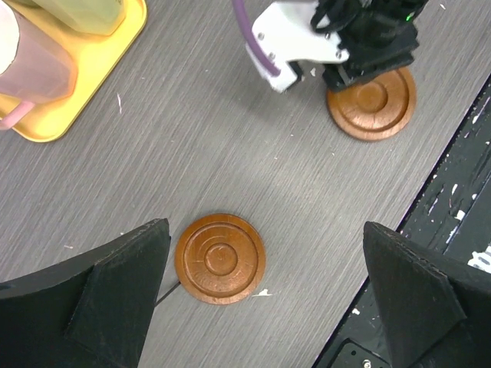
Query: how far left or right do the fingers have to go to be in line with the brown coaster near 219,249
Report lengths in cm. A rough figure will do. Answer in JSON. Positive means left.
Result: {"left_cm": 6}
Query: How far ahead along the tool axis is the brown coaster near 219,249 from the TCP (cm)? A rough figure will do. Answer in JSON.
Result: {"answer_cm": 12}
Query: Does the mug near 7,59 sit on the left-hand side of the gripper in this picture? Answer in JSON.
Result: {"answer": true}
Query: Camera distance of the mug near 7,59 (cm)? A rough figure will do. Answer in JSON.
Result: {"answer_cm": 29}
